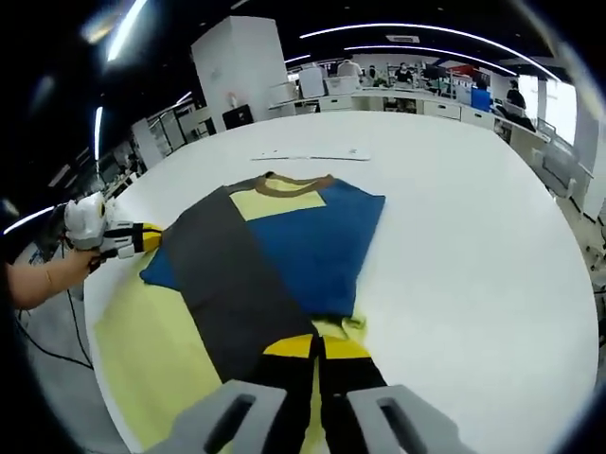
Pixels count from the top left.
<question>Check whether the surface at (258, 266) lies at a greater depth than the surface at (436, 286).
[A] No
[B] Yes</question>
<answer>B</answer>
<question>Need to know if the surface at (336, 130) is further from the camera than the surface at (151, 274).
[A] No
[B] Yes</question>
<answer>B</answer>
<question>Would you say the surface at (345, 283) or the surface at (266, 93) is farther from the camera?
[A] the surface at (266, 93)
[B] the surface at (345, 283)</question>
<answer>A</answer>
